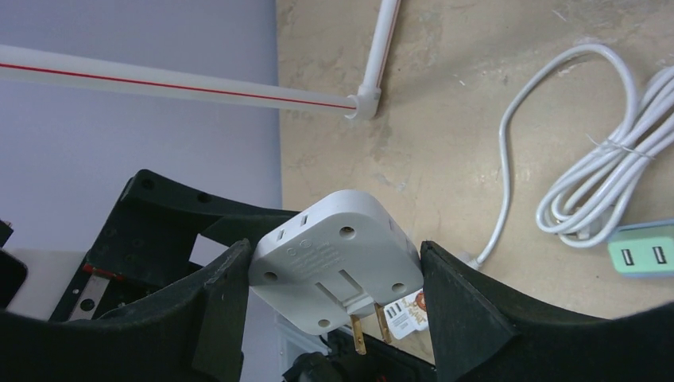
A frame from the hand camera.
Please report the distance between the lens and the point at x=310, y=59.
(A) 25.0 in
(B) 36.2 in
A
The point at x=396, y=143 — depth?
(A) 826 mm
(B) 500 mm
B
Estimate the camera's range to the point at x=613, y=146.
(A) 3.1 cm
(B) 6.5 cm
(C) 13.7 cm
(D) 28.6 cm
D
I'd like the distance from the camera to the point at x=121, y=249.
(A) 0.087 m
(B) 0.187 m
B
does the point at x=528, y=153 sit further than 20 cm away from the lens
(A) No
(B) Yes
B
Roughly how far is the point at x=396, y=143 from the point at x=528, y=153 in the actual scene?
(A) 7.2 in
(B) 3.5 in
A
